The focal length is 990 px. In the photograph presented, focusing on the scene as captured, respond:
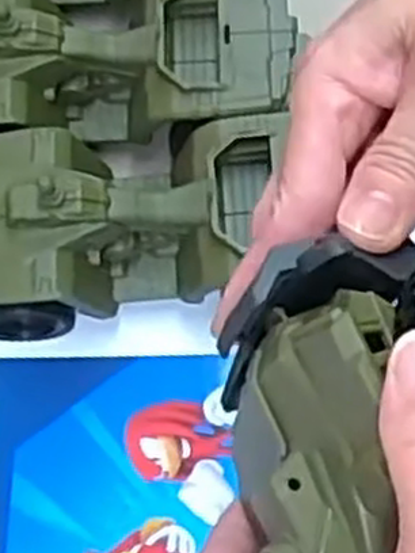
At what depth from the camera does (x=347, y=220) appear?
0.251 metres

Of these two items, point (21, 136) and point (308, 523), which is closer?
point (308, 523)

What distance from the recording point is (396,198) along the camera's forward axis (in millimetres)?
256

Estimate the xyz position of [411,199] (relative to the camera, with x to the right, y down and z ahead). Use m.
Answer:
(0.054, -0.020, 0.257)

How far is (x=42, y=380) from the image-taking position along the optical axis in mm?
479

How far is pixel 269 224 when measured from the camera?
0.268 meters

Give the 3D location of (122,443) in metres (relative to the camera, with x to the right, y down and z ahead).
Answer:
(-0.038, 0.076, 0.467)

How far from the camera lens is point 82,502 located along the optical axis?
1.510 ft

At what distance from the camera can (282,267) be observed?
0.248m

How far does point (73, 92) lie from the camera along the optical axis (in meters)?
0.481

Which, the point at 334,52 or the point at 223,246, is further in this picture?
the point at 223,246

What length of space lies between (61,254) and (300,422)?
0.697 ft

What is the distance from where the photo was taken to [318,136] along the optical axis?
0.262 meters

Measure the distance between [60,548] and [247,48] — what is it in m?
0.238

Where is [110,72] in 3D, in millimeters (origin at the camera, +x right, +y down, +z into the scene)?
(-46, -96, 467)

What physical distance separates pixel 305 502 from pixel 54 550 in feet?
0.828

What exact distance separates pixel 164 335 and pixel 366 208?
238mm

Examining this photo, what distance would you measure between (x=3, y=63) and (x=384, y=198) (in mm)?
250

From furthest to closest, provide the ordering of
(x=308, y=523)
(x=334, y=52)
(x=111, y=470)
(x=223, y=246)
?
(x=111, y=470), (x=223, y=246), (x=334, y=52), (x=308, y=523)

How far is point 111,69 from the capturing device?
46.4 centimetres

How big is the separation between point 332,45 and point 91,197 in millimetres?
180

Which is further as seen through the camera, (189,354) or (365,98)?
(189,354)

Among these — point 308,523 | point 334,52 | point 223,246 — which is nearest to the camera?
point 308,523
